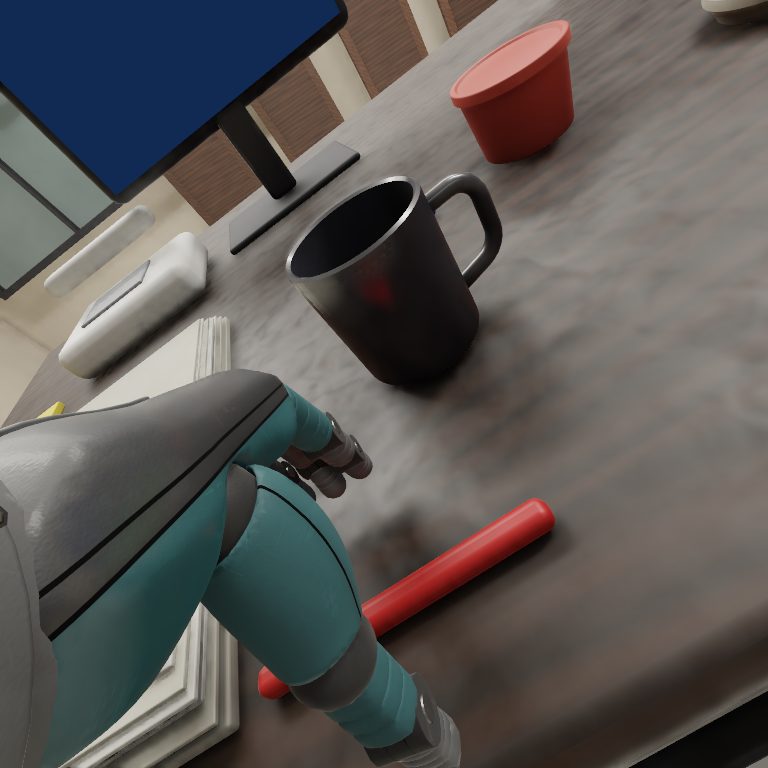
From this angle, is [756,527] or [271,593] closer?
[271,593]

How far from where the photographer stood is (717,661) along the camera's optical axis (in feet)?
0.419

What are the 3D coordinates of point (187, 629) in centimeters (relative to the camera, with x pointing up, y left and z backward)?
(-12.1, 9.7, -20.7)

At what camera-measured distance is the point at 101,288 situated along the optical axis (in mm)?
3574

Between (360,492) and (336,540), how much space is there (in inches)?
5.75

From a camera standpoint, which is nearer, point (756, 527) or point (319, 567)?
point (319, 567)

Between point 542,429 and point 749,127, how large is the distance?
242 millimetres

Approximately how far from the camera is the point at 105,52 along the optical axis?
0.552 metres

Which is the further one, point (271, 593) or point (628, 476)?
point (628, 476)

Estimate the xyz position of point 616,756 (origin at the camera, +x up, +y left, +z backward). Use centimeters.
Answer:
(-11.6, -7.3, -13.1)

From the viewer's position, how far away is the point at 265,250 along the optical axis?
0.620m

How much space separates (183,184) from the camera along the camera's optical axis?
313.0cm

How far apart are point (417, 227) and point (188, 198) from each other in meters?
3.594

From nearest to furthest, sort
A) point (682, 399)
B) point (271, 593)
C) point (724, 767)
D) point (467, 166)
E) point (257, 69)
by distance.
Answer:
point (271, 593) < point (724, 767) < point (682, 399) < point (467, 166) < point (257, 69)

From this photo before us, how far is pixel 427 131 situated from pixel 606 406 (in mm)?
525

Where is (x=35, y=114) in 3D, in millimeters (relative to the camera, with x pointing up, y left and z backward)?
(362, 468, -565)

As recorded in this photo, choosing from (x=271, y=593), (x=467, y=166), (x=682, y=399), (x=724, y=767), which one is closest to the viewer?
(x=271, y=593)

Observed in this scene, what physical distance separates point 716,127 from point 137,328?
686 millimetres

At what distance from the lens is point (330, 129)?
10.545 ft

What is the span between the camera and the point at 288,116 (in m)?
3.089

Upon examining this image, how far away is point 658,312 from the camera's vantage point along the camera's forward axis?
21.2cm

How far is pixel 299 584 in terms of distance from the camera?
84 mm

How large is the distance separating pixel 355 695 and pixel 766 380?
0.619 feet
